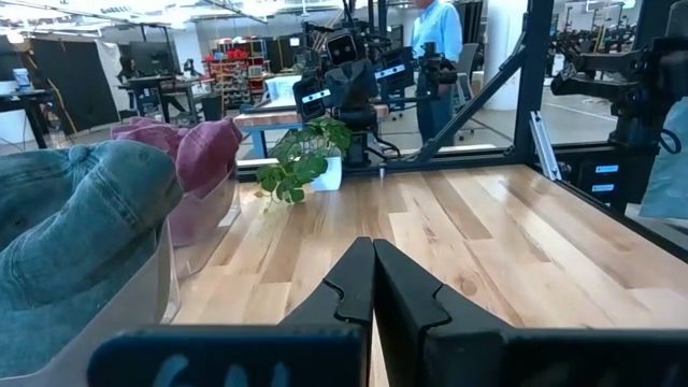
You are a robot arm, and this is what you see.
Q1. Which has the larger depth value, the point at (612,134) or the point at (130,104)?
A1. The point at (130,104).

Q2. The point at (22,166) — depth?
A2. 0.293m.

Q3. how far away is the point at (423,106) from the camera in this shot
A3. 2.023m.

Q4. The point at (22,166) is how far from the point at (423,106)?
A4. 1.939m.

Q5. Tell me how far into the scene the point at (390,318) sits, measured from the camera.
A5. 0.082m.

